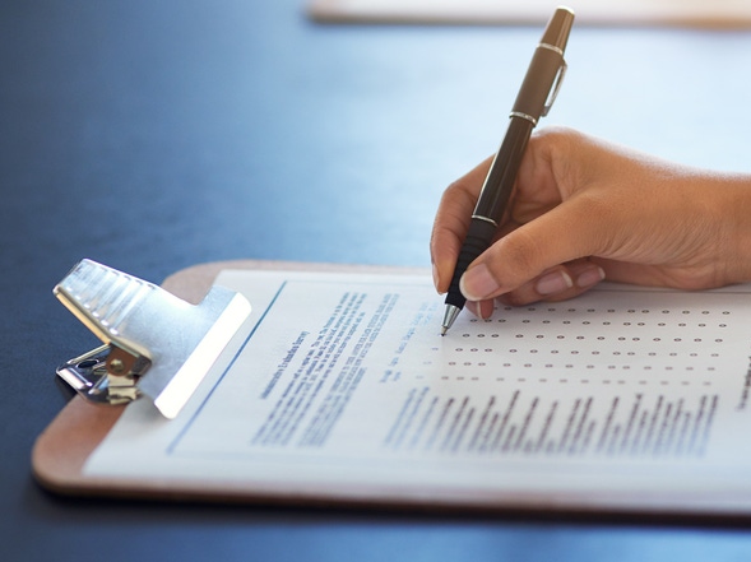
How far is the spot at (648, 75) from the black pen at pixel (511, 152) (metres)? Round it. Close to 0.24 m.
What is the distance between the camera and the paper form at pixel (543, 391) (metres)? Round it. I'd say 0.64 m.
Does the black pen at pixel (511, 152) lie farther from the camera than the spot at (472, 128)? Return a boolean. false
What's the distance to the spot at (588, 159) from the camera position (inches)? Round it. Roughly 29 in.
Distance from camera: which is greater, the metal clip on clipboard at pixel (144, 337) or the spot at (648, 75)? The spot at (648, 75) is further away.
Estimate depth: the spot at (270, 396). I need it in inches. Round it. Close to 26 in.
